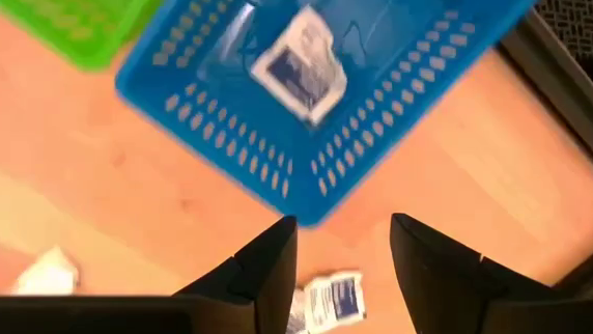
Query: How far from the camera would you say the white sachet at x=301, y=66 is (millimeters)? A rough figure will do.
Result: about 189 mm
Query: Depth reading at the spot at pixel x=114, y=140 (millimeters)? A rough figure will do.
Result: about 207 mm
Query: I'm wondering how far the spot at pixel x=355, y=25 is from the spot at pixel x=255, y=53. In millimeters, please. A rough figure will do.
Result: about 58 mm
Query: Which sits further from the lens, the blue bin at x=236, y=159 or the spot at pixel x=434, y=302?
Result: the blue bin at x=236, y=159
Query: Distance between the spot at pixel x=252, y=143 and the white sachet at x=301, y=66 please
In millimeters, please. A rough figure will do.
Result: about 51 mm
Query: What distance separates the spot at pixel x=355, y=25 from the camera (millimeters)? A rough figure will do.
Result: about 187 mm
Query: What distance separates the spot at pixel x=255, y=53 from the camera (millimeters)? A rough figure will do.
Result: about 190 mm
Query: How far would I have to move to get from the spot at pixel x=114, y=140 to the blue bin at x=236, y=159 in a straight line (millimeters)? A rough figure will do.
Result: about 92 mm
